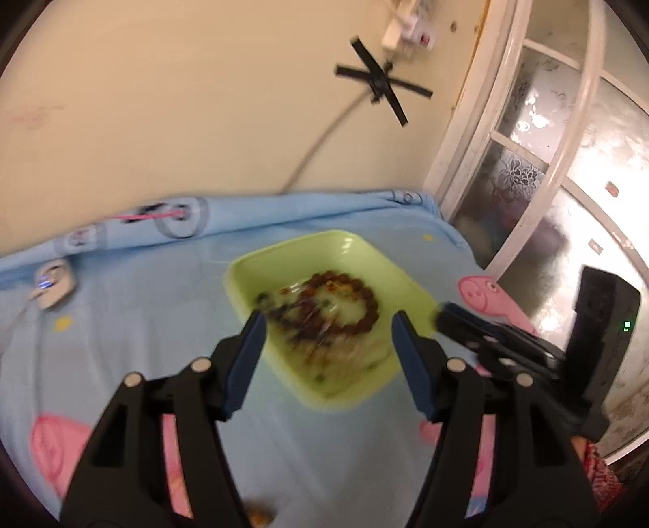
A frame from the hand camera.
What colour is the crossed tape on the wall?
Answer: Black
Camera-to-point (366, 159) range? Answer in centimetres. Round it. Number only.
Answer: 43
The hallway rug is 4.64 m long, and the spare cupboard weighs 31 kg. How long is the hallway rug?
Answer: The hallway rug is 4.64 m long.
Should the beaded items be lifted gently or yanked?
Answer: Gently
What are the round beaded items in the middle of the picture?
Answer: Bracelets
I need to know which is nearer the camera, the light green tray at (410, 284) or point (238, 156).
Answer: light green tray at (410, 284)
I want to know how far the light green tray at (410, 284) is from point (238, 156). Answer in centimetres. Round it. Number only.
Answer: 28
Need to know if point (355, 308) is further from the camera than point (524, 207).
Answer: no
